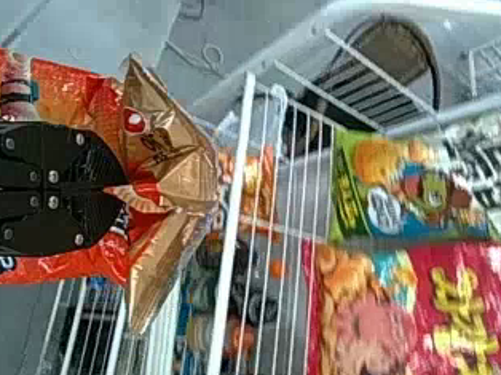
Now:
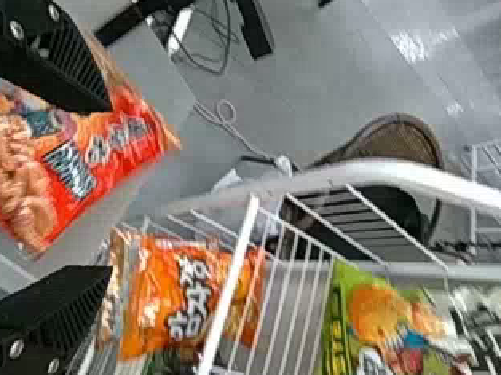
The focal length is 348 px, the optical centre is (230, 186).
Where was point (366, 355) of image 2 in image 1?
[373, 194]
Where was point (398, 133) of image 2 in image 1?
[385, 34]
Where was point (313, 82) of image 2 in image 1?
[294, 11]
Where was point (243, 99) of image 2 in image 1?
[227, 40]
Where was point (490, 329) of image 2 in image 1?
[479, 145]
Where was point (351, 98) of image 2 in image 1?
hidden
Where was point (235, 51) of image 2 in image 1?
out of view
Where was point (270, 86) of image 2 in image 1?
[252, 23]
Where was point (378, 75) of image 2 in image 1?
out of view
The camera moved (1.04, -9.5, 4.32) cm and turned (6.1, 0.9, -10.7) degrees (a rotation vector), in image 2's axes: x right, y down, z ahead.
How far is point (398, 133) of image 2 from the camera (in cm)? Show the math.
Same point in image 1: (385, 34)
Lens distortion: small
Corrected for the turn = (385, 34) rotated by (-6.1, -0.9, 10.7) degrees = (394, 106)
Shift in y = 106 - 133 = -27 px
Pixels from centre = 106 - 186 = -80 px
Depth = (focal length × move down - pixels from centre × move ahead) / shift = (348 × (-9.5) - (-80) × 4.32) / (-27) = (-3306 - (-345.6)) / (-27) = -2960.4 / (-27) = 109.6 cm
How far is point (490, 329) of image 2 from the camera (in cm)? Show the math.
Same point in image 1: (479, 145)
Lens distortion: small
Corrected for the turn = (479, 145) rotated by (-6.1, -0.9, 10.7) degrees = (471, 228)
Shift in y = 228 - 329 = -101 px
Pixels from centre = 228 - 186 = 42 px
Depth = (focal length × move down - pixels from centre × move ahead) / shift = (348 × (-9.5) - 42 × 4.32) / (-101) = (-3306 - 181.44) / (-101) = -3487.44 / (-101) = 34.5 cm
